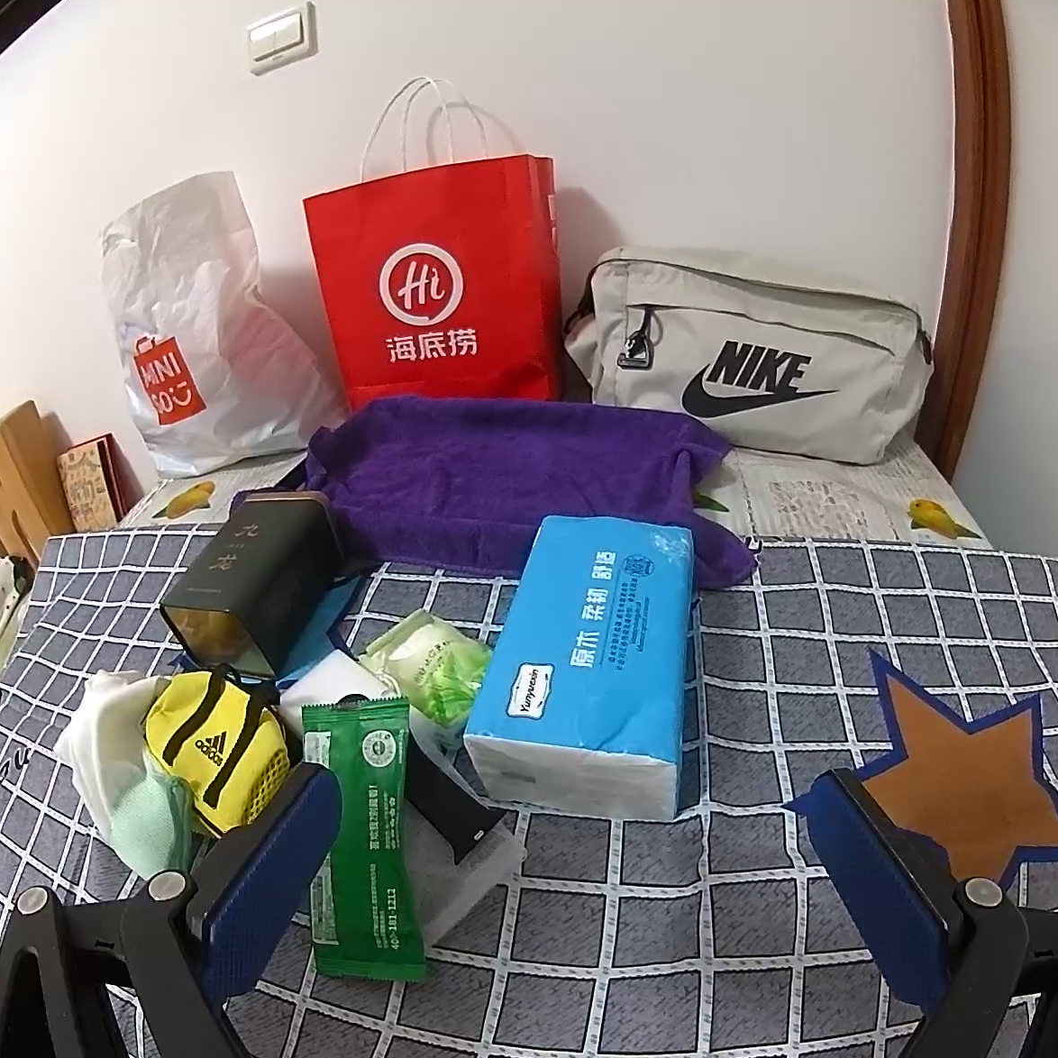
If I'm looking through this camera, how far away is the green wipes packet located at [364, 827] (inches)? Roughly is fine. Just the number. 8
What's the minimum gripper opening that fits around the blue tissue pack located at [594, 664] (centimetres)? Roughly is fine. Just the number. 8
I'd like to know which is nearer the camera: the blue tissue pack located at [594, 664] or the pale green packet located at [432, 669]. blue tissue pack
